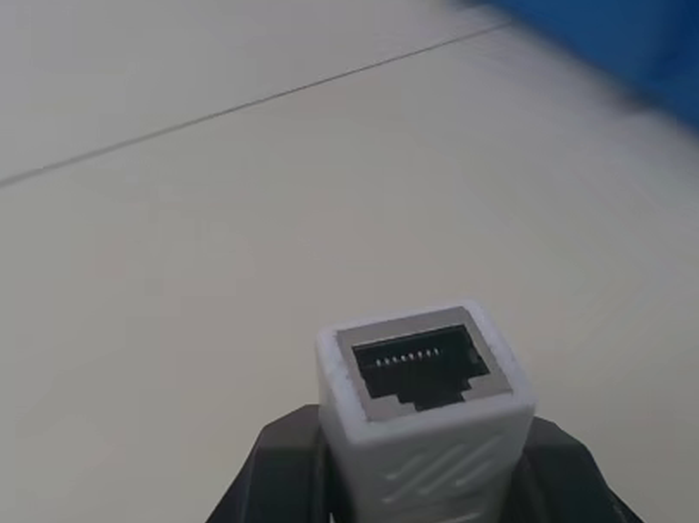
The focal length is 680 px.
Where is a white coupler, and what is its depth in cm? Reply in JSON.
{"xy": [427, 429], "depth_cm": 7.0}
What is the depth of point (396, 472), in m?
0.074
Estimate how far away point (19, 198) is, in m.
0.202
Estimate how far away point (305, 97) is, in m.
0.234
